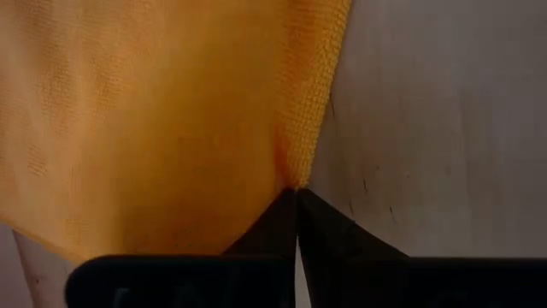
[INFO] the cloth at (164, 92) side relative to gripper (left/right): Left
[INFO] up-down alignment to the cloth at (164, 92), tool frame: Up: 0.04 m
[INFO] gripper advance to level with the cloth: 0.02 m
